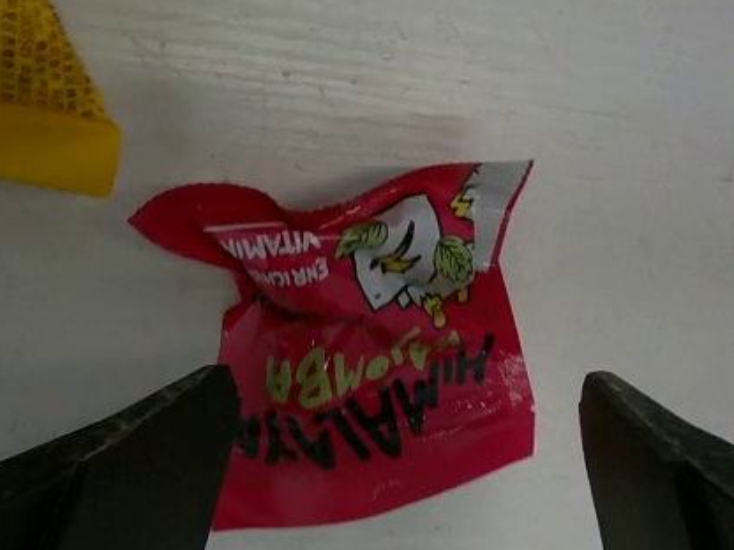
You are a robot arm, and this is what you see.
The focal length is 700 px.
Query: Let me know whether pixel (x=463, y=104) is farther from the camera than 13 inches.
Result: no
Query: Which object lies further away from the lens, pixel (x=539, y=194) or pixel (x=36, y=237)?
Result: Pixel (x=539, y=194) is deeper.
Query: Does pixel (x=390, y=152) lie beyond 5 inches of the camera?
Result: yes
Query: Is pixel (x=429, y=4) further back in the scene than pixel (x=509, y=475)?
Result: no
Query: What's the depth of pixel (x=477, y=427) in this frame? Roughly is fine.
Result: I'd estimate 7 inches.
